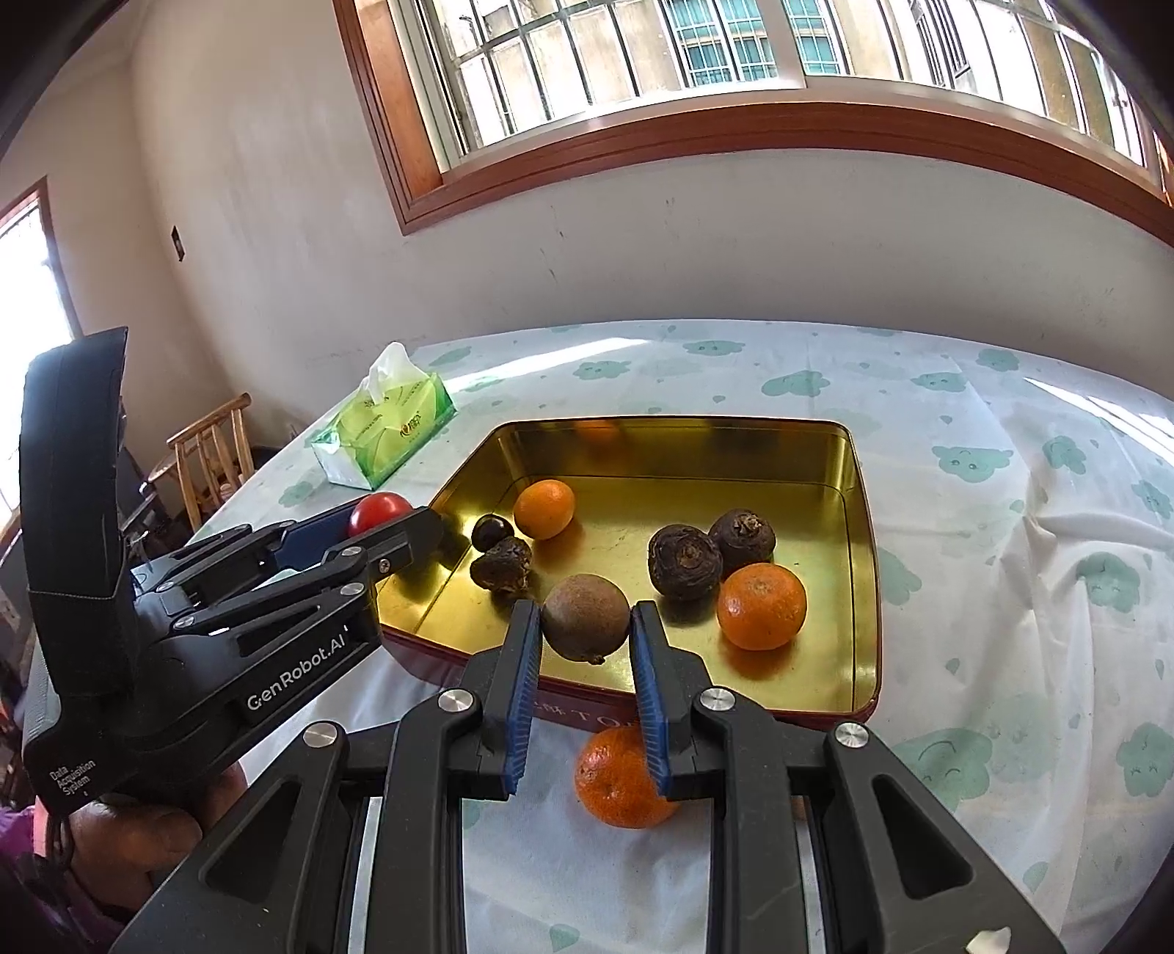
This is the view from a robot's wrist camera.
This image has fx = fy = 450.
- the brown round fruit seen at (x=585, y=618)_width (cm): 2.4
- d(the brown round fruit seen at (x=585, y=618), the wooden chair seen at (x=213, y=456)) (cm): 143.7
